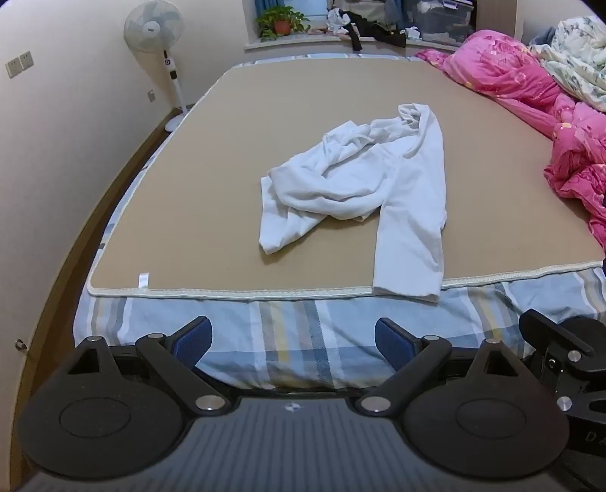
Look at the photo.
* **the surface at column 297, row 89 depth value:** 95.6 cm
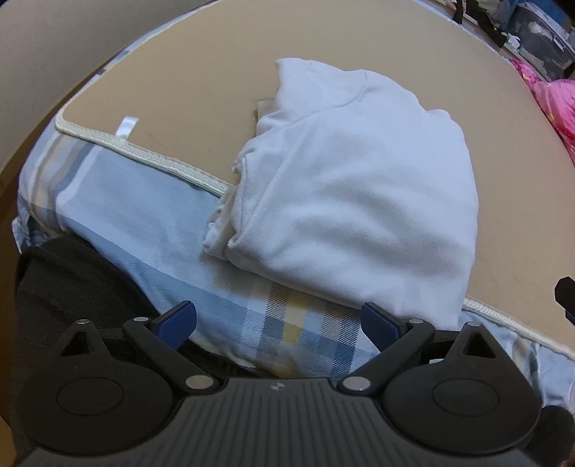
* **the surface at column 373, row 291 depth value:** 18.5 cm
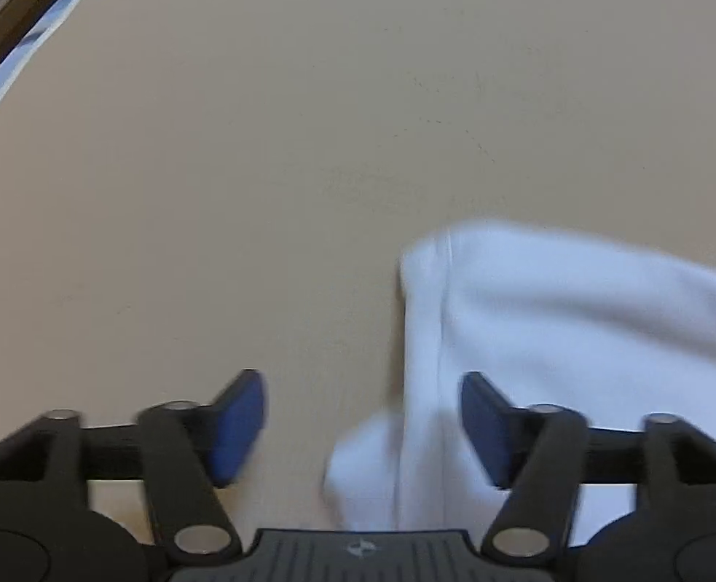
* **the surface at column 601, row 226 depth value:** 27.0 cm
